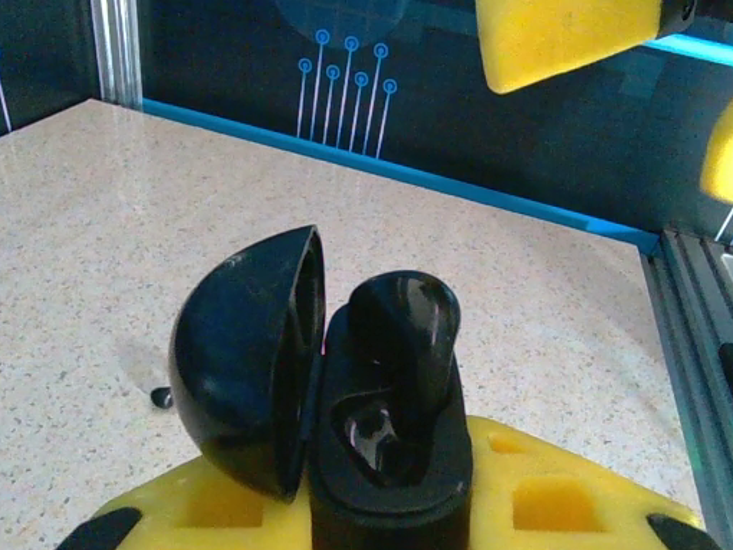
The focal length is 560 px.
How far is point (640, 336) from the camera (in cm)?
49.4
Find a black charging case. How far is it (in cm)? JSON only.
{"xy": [270, 404], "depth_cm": 5.7}
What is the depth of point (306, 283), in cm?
7.7
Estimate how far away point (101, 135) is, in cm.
64.5
